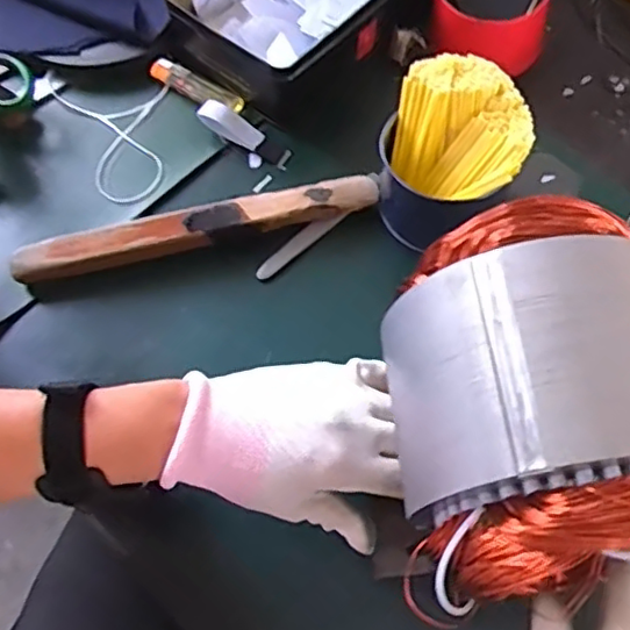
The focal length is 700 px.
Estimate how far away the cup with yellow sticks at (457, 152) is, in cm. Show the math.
Endpoints: (424, 58), (424, 251)
Real span ≈ 14.3 cm
Span in the image = 251 - 58 = 193 px
Distance from the camera = focal length * real span / span in the image = 700 * 14.3 / 193 = 51.9 cm
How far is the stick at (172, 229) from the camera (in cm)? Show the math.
Endpoints: (10, 268), (378, 187)
Real span ≈ 28.6 cm
Span in the image = sqrt((378 - 10)^2 + (268 - 187)^2) = 377 px
Distance from the camera = focal length * real span / span in the image = 700 * 28.6 / 377 = 53.1 cm
